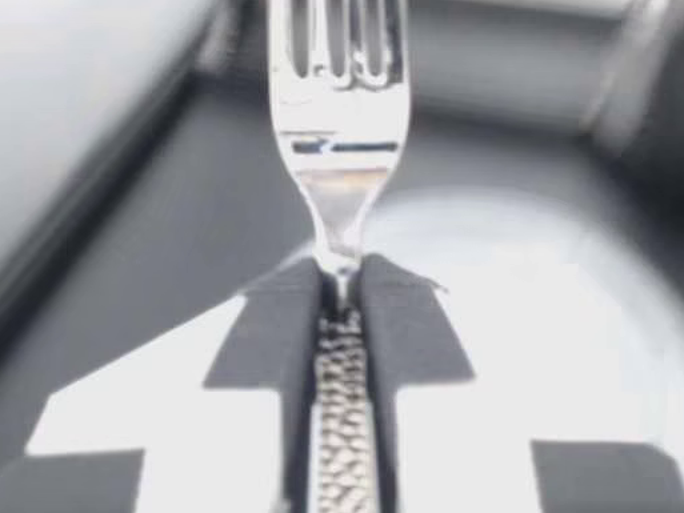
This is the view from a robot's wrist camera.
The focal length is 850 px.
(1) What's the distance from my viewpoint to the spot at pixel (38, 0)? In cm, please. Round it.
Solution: 53 cm
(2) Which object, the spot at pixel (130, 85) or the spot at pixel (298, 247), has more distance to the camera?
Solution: The spot at pixel (130, 85)
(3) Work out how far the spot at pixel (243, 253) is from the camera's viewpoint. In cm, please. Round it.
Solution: 56 cm
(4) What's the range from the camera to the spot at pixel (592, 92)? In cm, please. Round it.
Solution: 66 cm
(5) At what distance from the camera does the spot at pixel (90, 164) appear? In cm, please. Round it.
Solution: 62 cm
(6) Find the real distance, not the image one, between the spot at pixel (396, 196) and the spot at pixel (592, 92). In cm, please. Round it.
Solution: 19 cm
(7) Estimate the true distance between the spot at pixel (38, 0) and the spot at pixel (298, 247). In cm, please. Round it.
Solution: 23 cm
